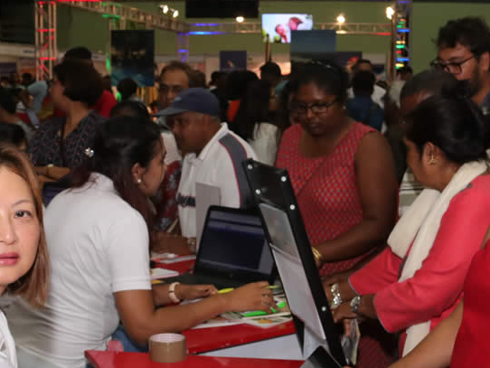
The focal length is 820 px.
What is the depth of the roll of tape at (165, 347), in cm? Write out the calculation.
Edge pixels: (148, 347), (186, 347)
Real size: about 11.3 cm
Size in the image = 186 - 148 = 38 px
Depth = focal length * real size / size in the image = 820 * 11.3 / 38 = 243.8 cm
